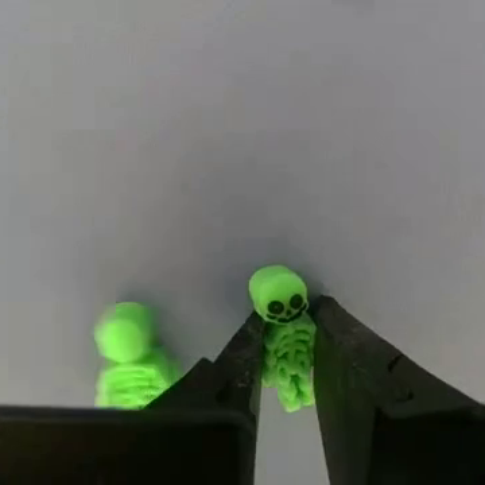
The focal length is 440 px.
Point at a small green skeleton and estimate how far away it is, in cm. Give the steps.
Location: (279, 288)
Edges: (275, 266), (297, 410)
Size in the image = √((297 - 275)² + (410 - 266)²) = 146 px
Real size ≈ 3.5 cm
Depth = focal length × real size / size in the image = 440 × 3.5 / 146 = 10.5 cm
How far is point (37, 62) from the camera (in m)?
0.094
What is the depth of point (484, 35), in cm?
9.5
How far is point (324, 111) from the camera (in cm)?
9.9
